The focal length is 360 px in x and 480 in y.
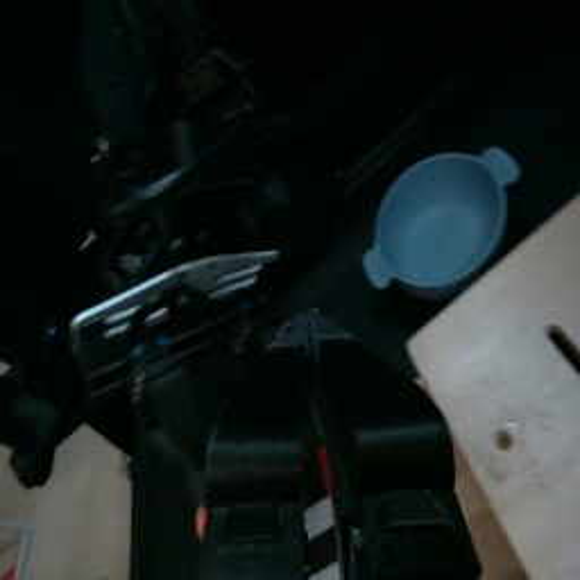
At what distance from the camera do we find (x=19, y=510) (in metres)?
1.671

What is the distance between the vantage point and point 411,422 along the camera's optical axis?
0.244ft

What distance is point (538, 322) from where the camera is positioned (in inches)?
8.60

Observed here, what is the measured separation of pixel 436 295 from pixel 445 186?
0.123 metres

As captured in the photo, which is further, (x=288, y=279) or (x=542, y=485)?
(x=288, y=279)

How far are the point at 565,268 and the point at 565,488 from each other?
101 millimetres

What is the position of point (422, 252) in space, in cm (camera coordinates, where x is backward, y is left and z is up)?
(-39.4, -14.8, 3.2)

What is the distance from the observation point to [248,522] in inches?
2.73

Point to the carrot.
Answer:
(325, 463)

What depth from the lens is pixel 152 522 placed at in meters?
0.452

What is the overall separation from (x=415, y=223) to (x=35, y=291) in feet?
2.035

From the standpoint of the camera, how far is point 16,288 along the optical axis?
0.596 m

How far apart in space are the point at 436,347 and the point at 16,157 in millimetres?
584

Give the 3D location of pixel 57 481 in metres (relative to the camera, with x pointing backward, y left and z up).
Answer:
(-1.712, 1.128, -0.694)

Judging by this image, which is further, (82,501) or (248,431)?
(82,501)

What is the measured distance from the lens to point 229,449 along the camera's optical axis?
0.072 m

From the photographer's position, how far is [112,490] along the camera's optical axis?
4.813 ft
